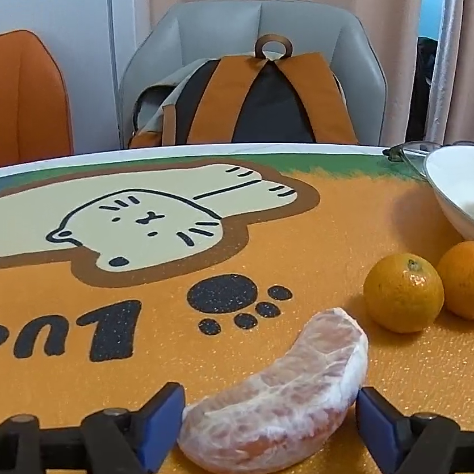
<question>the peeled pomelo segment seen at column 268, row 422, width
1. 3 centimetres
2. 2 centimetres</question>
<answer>1</answer>
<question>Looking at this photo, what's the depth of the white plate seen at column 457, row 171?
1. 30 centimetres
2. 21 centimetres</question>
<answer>1</answer>
